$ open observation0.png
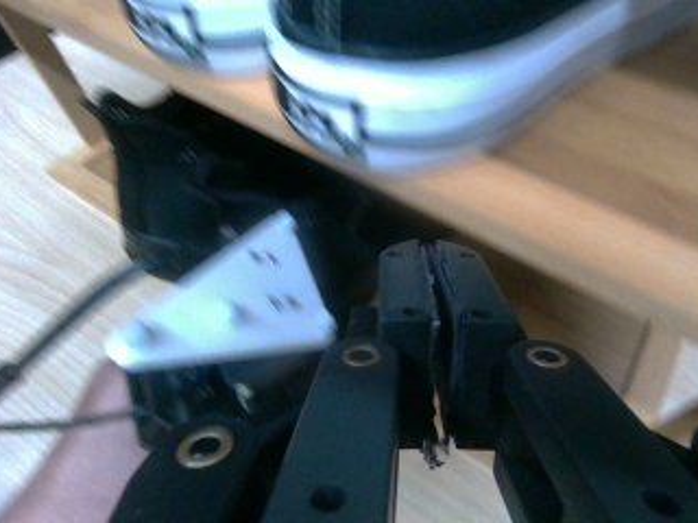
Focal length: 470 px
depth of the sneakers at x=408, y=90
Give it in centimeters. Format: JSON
{"result_cm": 11.2}
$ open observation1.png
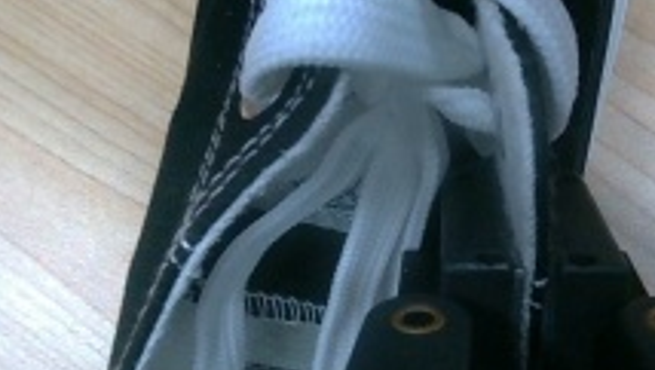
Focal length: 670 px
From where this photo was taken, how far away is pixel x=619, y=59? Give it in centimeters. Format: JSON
{"result_cm": 15.1}
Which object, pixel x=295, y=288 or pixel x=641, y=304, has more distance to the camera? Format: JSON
{"result": "pixel x=295, y=288"}
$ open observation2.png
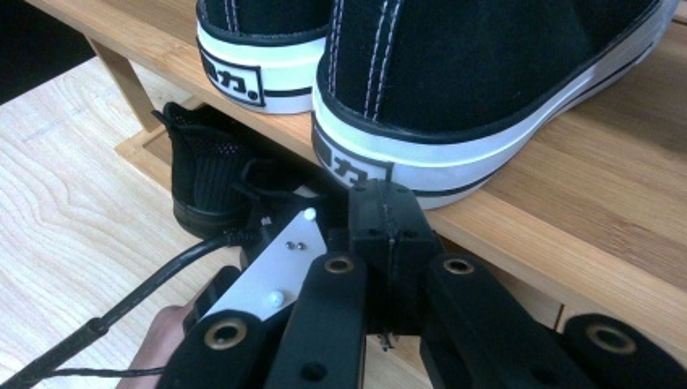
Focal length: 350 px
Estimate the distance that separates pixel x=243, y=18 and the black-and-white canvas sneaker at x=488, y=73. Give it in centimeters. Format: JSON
{"result_cm": 8.1}
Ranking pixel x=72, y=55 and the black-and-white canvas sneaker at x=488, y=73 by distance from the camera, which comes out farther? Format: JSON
{"result": "pixel x=72, y=55"}
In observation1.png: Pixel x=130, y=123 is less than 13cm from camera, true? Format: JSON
{"result": false}
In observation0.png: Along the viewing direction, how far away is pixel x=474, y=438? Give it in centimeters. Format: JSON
{"result_cm": 8.3}
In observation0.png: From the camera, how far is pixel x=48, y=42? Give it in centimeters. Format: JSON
{"result_cm": 33.6}
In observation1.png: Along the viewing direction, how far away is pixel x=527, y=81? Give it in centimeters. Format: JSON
{"result_cm": 9.3}
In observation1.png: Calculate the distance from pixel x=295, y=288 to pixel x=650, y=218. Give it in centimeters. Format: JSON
{"result_cm": 8.3}
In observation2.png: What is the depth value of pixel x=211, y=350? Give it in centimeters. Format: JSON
{"result_cm": 5.5}
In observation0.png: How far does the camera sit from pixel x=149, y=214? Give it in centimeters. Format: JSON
{"result_cm": 28.2}
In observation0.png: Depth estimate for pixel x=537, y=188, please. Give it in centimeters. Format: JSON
{"result_cm": 12.1}
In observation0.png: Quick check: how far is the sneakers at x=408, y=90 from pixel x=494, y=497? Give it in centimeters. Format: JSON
{"result_cm": 22.2}
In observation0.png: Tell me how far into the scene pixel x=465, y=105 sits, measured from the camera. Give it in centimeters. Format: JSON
{"result_cm": 11.4}
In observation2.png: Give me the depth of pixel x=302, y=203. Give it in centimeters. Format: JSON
{"result_cm": 19.7}
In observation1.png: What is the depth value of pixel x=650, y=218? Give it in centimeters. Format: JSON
{"result_cm": 14.3}
